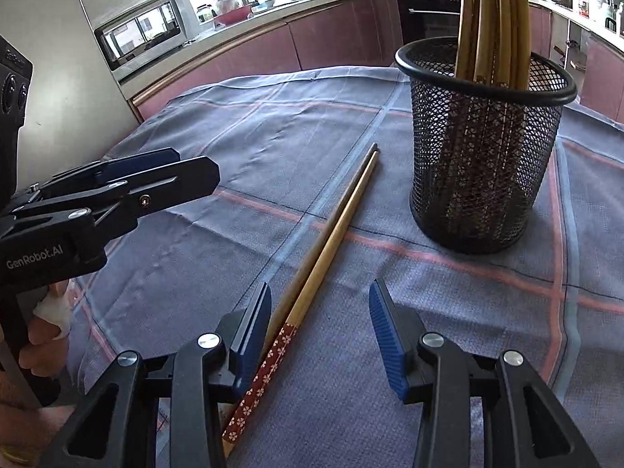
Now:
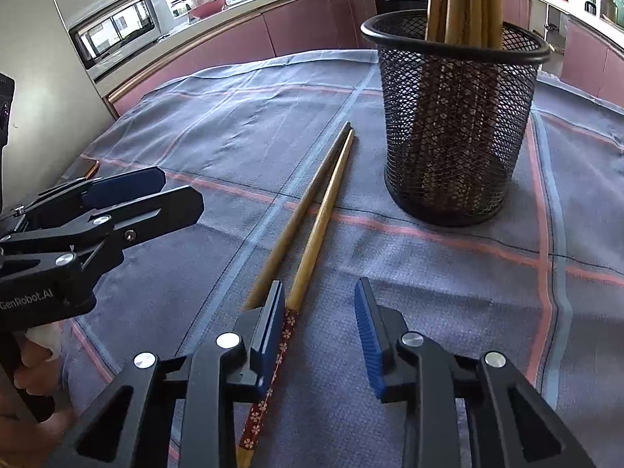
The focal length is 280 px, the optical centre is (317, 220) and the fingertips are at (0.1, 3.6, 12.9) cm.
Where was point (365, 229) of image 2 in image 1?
[389, 253]
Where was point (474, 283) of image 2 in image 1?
[490, 311]
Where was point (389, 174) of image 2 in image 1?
[415, 200]
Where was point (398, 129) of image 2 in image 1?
[425, 158]
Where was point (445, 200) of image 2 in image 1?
[468, 229]
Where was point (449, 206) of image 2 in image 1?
[471, 234]
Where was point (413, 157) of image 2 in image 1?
[439, 186]
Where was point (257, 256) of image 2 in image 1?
[283, 274]
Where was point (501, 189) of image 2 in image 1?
[521, 220]
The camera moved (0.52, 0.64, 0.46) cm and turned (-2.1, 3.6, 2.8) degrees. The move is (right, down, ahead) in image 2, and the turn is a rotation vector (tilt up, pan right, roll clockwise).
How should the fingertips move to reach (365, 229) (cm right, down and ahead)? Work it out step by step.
Same point in image 1: (389, 253)
Lens distortion: too large to triangulate
Depth ≈ 15.1 cm
Right of the camera = (x - centre x) · depth / focal length = (365 - 317) · 15.1 / 280 = 2.6 cm
Down from the camera = (y - centre y) · depth / focal length = (229 - 220) · 15.1 / 280 = 0.5 cm
Offset = (right, down, depth) - fingertips = (2.6, 0.5, 15.1) - (0.1, 3.6, 12.9) = (2.5, -3.1, 2.2) cm
Between the fingers? no
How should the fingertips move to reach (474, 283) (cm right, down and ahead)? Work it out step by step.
Same point in image 1: (490, 311)
Lens distortion: too large to triangulate
Depth ≈ 11.4 cm
Right of the camera ≈ 7.4 cm
Down from the camera ≈ 3.0 cm
Offset = (right, down, depth) - fingertips = (7.4, 3.0, 11.4) - (0.1, 3.6, 12.9) = (7.3, -0.6, -1.5) cm
Between the fingers? no
